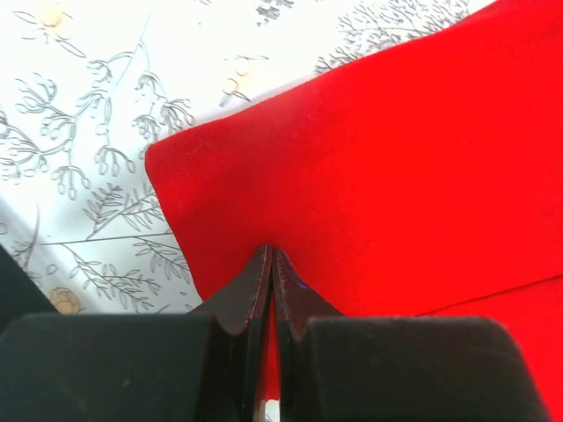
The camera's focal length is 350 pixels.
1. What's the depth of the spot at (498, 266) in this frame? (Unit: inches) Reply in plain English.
Along the camera's viewing axis, the spot at (498, 266) is 5.5 in out.
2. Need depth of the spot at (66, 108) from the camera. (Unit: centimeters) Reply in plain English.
The spot at (66, 108) sits 14.5 cm from the camera.
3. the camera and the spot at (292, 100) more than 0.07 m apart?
Yes.
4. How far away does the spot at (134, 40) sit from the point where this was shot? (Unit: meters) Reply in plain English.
The distance between the lens and the spot at (134, 40) is 0.134 m.
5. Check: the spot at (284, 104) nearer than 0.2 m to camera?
Yes.
